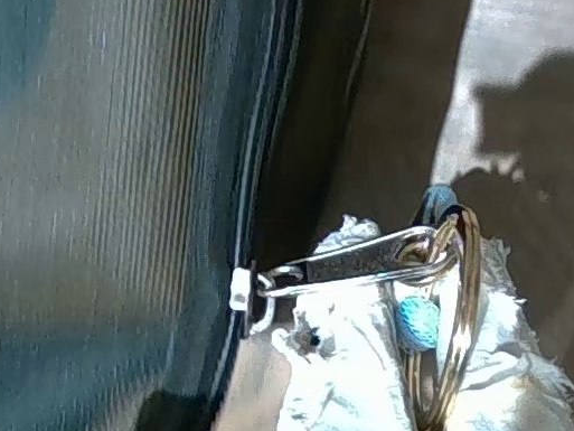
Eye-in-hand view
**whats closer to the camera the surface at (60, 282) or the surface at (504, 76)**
surface at (60, 282)

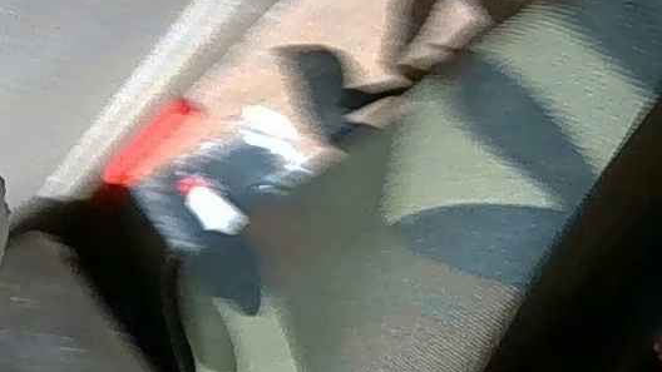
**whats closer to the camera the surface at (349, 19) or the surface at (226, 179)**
surface at (349, 19)

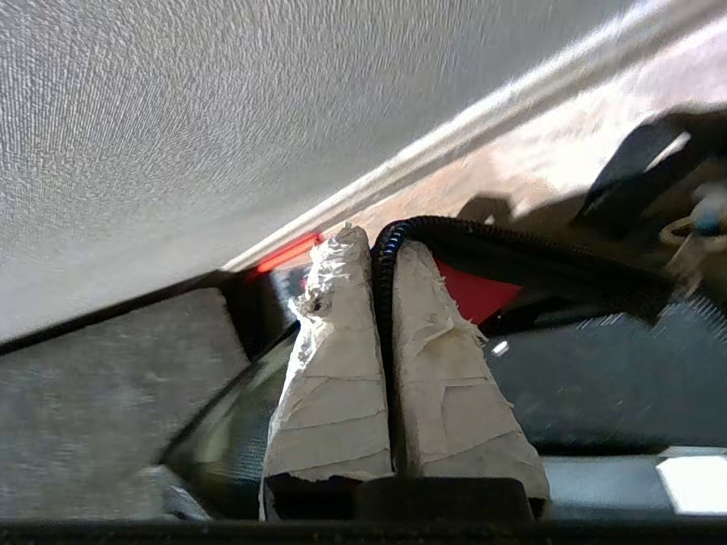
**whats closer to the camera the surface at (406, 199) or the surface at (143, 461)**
surface at (406, 199)

